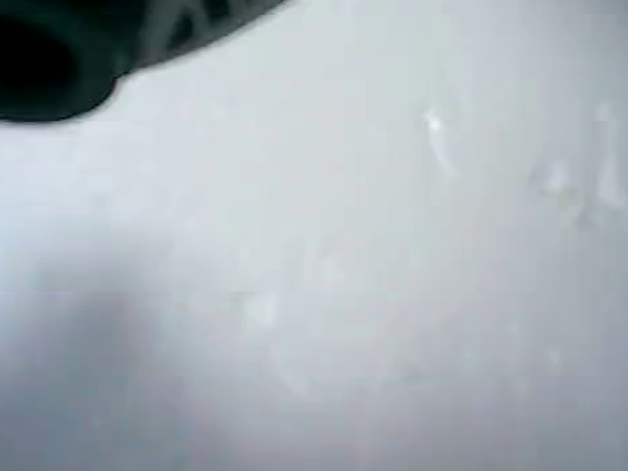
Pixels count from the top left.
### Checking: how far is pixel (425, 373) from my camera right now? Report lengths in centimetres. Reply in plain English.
The range from the camera to pixel (425, 373) is 6 centimetres.

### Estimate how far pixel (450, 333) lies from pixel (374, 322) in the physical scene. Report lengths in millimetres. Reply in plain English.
The real-world distance between pixel (374, 322) and pixel (450, 333) is approximately 8 millimetres.

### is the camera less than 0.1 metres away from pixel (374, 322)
yes

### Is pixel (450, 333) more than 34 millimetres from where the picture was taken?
yes

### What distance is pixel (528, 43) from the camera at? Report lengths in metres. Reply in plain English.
The z-distance from the camera to pixel (528, 43) is 0.07 metres.

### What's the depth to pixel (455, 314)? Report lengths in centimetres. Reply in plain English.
The camera is separated from pixel (455, 314) by 6 centimetres.

